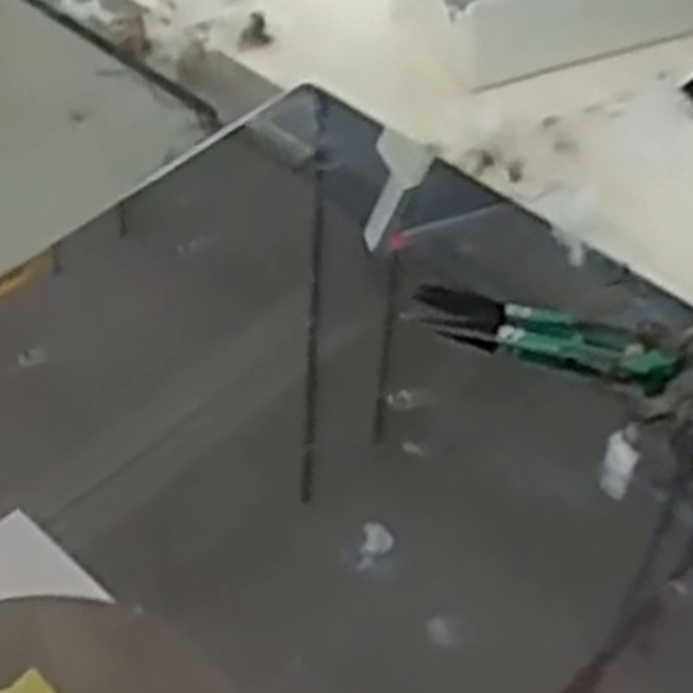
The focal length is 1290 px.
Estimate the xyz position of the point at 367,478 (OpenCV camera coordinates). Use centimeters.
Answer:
(0.7, 4.8, 48.3)

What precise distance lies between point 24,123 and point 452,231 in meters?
0.223

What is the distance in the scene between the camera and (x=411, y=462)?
1.601ft

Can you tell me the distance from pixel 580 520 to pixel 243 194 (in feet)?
0.684

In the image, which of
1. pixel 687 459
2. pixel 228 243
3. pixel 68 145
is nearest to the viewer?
pixel 687 459

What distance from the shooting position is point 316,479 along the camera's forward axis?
0.482 metres

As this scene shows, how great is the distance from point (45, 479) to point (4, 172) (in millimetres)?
190

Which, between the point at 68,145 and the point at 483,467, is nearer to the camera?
the point at 483,467

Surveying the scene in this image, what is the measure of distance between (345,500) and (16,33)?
339 mm

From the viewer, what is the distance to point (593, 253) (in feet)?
1.869

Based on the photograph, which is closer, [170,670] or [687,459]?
[170,670]

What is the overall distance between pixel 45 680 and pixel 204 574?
2.53 inches

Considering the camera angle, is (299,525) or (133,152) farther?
(133,152)

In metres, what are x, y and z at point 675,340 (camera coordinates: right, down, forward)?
(0.129, -0.003, 0.519)

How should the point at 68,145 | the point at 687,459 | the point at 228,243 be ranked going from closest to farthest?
the point at 687,459 → the point at 228,243 → the point at 68,145

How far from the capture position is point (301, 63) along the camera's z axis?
673mm

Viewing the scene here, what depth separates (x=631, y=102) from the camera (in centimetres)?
64.9

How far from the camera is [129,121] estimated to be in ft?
2.057

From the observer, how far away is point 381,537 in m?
0.465

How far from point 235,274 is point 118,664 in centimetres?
18.3

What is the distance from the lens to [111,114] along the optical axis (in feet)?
2.069

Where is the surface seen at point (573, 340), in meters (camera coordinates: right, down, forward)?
(0.090, -0.003, 0.524)

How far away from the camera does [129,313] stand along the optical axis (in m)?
0.532
